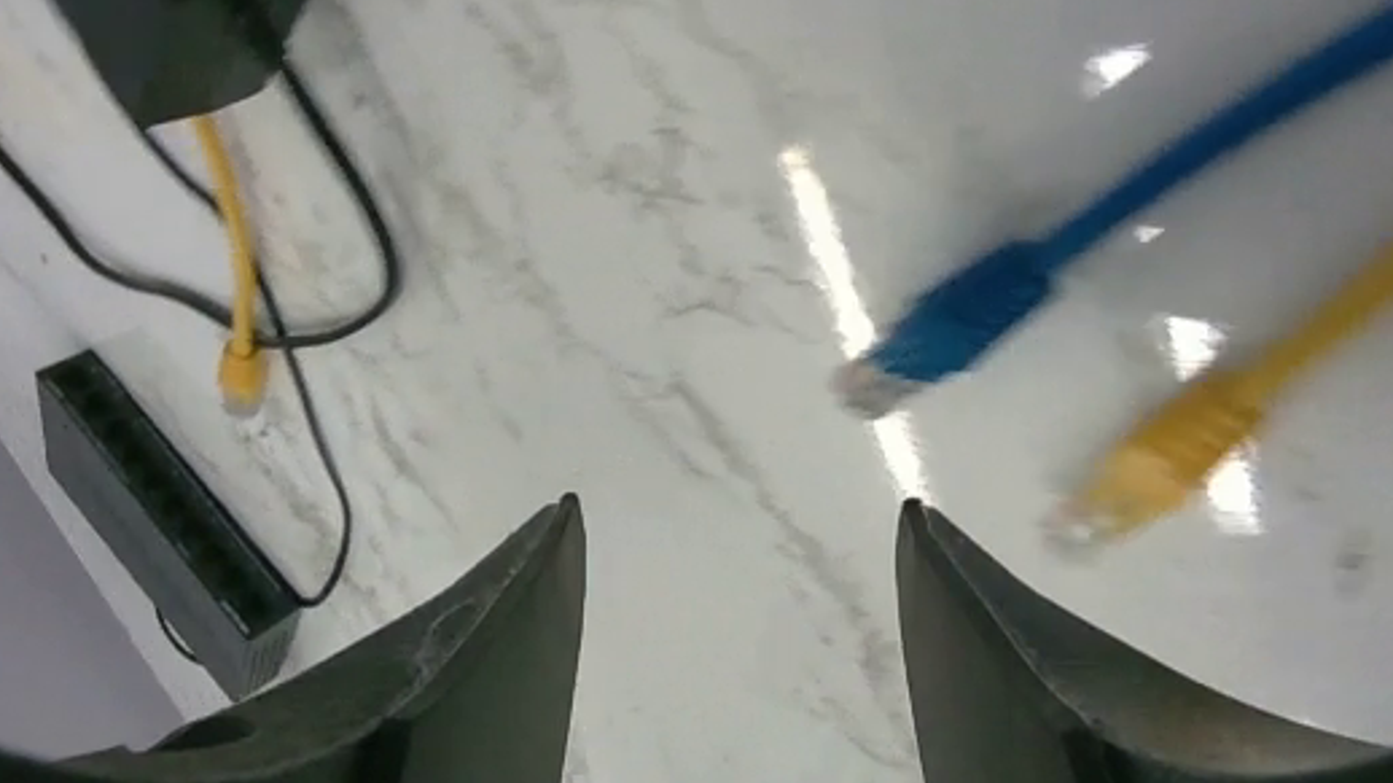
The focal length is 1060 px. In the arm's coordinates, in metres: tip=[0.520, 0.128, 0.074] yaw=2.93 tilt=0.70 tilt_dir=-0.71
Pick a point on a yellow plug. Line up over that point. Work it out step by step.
Yellow plug: at (1165, 461)
Going straight down, the gripper lands at: (907, 384)
Error right in the picture ≈ 0.044 m
Error up in the picture ≈ -0.003 m
Picture right, in the arm's axes = (cos(yaw), sin(yaw)) = (cos(2.93), sin(2.93)) = (-0.978, 0.210)
Picture up, in the arm's axes = (-sin(yaw), cos(yaw)) = (-0.210, -0.978)
Move = error right * picture right + error up * picture up = 0.044 * (-0.978, 0.210) + (-0.003) * (-0.210, -0.978) = (-0.042, 0.012) m
Goal = tip + move = (0.520, 0.128) + (-0.042, 0.012) = (0.478, 0.140) m
Length of the move = sqrt((-0.042)^2 + 0.012^2) = 0.044 m
Lined up already (within 0.02 m)? 0.044 >= 0.02, so no
